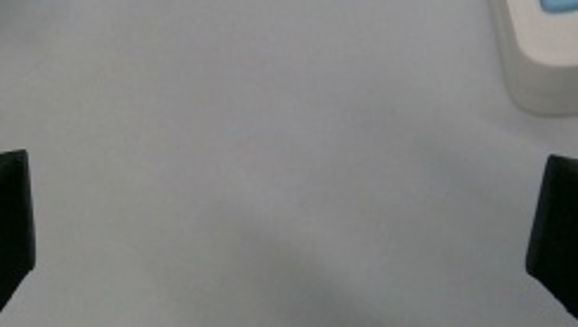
Which has the larger distance to the camera, the point at (564,240) or the point at (72,15)? Return JSON. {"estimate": "point at (72,15)"}
Who's closer to the camera, the point at (370,93) or the point at (280,297)? Return JSON. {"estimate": "point at (280,297)"}
Camera distance of the point at (27,290)? Give it in meters. Return JSON. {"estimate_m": 0.204}
depth of the point at (491,110)
Give it in meters. Return JSON. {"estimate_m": 0.197}
